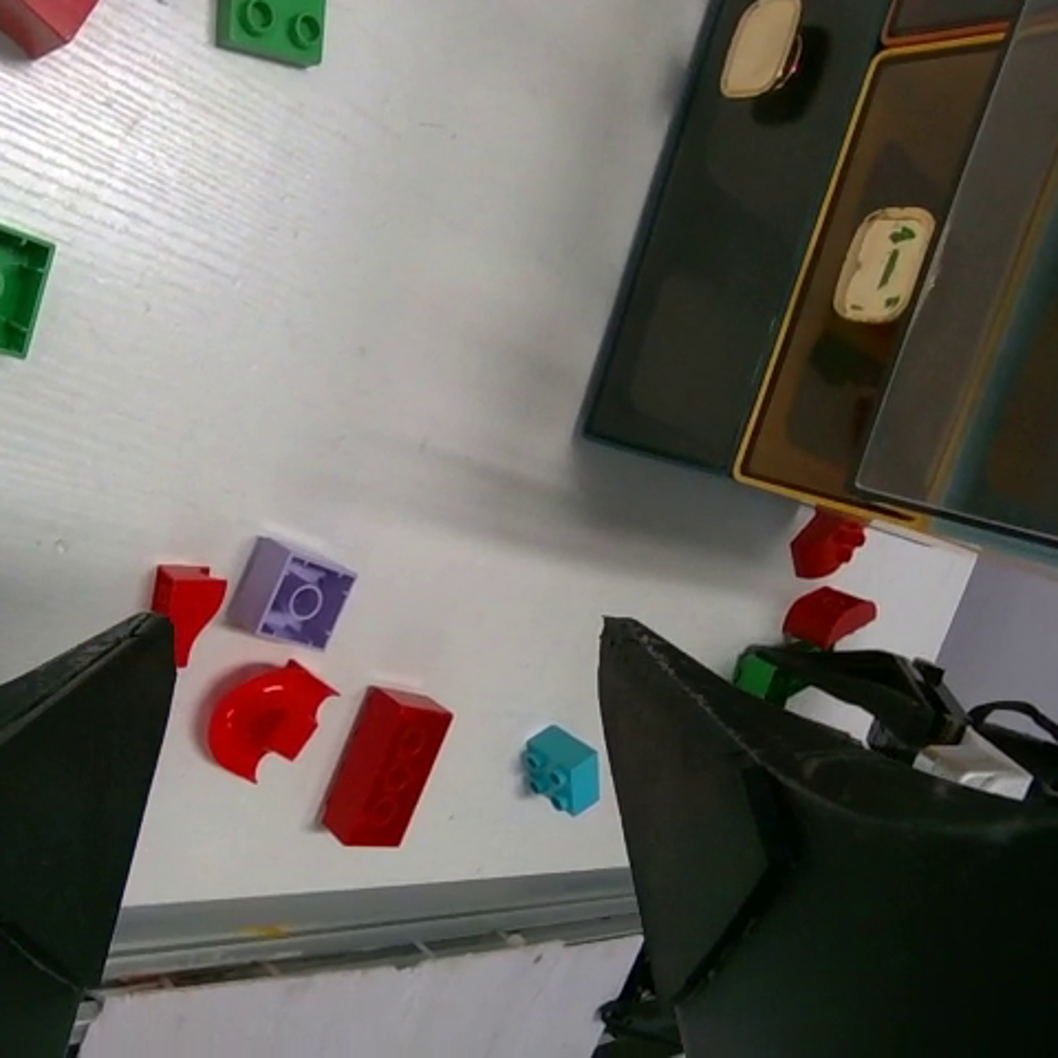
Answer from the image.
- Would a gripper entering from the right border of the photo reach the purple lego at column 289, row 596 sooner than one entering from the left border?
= no
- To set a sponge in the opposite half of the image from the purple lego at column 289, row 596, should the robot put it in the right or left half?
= right
